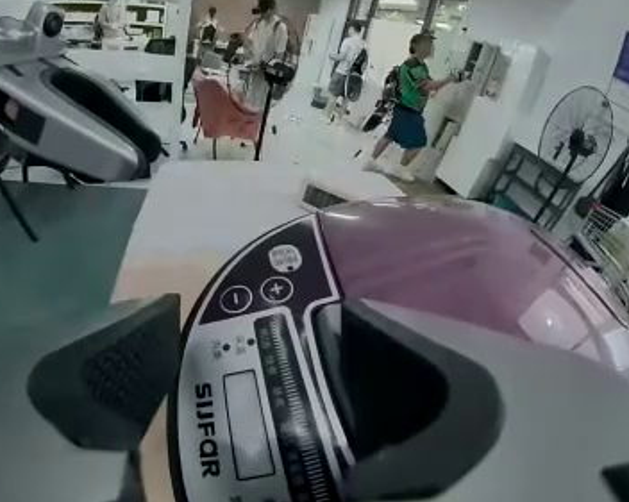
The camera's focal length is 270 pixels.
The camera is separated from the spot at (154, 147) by 0.6 feet.
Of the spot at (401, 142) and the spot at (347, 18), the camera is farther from the spot at (347, 18).
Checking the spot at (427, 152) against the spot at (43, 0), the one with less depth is the spot at (43, 0).
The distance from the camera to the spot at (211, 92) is 6.1 feet.
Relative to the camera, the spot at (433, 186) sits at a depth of 10.1 feet.
